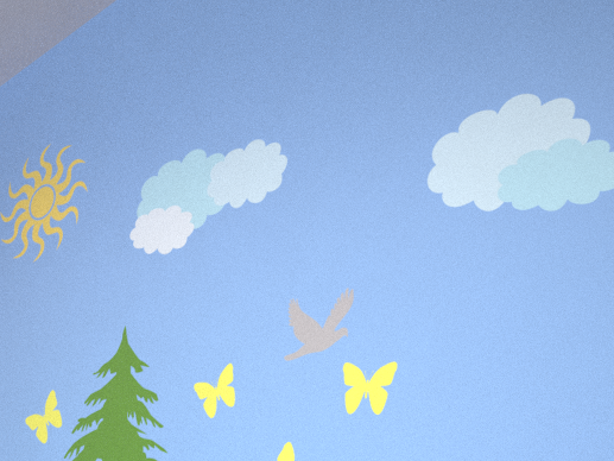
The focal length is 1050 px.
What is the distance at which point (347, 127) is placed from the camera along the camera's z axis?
1.98m

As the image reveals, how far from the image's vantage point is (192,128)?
7.36 feet

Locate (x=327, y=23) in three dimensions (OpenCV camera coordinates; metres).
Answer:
(0.04, -0.39, 2.09)

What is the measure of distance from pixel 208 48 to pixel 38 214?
0.58m

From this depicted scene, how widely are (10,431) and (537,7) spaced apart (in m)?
1.42

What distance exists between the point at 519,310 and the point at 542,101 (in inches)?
13.7

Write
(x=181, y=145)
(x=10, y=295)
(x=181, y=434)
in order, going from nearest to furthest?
1. (x=181, y=434)
2. (x=181, y=145)
3. (x=10, y=295)

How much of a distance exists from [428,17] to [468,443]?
780mm

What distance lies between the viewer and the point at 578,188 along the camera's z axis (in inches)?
64.7

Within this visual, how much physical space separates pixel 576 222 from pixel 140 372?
37.1 inches

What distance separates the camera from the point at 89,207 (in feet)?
7.80

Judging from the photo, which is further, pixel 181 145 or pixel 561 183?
pixel 181 145

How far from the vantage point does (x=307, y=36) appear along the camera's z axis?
2117mm

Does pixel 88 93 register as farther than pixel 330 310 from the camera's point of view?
Yes

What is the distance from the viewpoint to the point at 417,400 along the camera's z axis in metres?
1.70

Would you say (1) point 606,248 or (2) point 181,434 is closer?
(1) point 606,248

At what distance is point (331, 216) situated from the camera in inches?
76.1

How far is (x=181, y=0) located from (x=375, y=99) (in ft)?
2.14

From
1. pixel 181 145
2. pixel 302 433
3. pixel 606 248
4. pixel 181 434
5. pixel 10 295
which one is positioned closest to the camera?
pixel 606 248

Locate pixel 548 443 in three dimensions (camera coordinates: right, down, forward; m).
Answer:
(0.36, 0.31, 1.54)

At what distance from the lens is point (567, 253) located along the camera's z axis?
1.62 metres

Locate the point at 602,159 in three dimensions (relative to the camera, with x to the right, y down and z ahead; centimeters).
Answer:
(45, -11, 164)

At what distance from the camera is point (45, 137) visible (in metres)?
2.56
